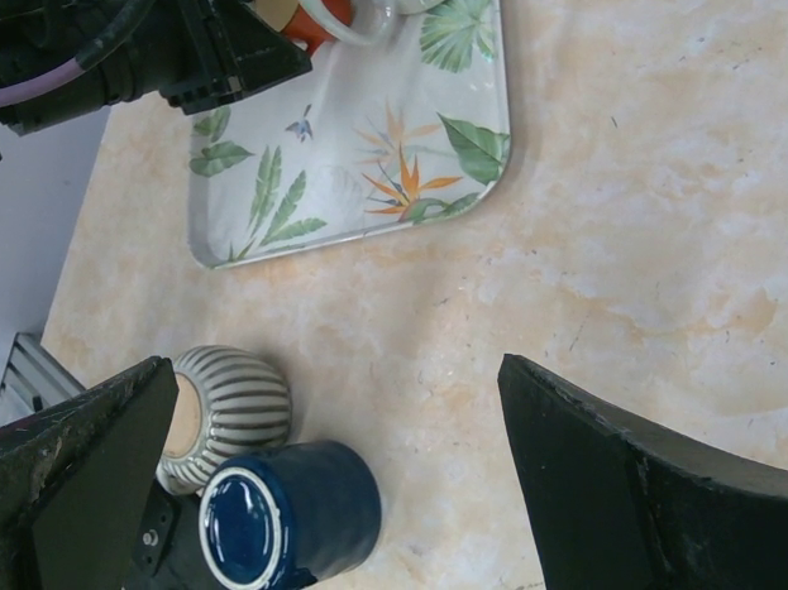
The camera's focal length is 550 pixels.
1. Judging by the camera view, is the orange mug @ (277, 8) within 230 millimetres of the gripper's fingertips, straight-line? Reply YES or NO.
NO
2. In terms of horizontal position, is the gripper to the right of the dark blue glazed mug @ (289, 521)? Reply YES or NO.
YES
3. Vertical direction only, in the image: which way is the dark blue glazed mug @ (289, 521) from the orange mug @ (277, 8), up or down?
Down
